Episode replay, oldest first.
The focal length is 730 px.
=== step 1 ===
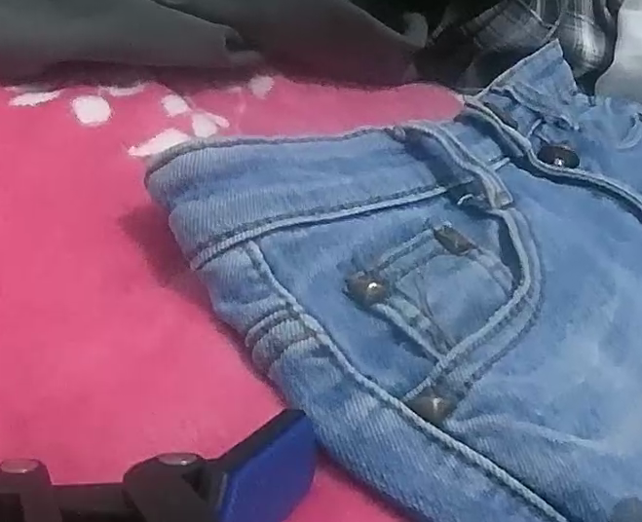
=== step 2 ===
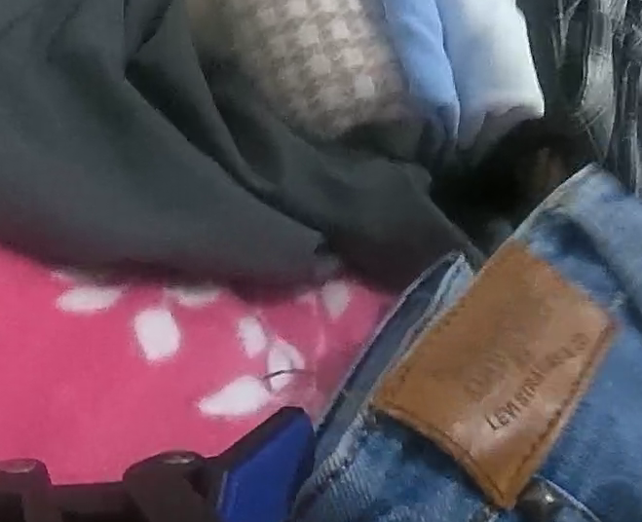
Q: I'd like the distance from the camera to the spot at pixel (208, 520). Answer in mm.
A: 85 millimeters
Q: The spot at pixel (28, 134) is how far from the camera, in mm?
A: 211 millimeters
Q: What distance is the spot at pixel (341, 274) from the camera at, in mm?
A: 296 millimeters
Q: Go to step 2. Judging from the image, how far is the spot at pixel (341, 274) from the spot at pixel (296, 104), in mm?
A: 71 millimeters
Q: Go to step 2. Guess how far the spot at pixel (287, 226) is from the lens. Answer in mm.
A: 254 millimeters
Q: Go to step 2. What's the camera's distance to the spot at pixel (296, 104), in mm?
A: 276 millimeters
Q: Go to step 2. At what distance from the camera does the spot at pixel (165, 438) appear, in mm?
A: 181 millimeters
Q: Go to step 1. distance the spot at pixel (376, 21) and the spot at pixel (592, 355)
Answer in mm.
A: 200 millimeters
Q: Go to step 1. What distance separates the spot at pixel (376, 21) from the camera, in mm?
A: 330 millimeters
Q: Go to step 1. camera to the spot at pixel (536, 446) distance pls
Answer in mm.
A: 158 millimeters
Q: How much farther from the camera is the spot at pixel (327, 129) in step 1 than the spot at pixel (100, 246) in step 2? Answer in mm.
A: 89 millimeters
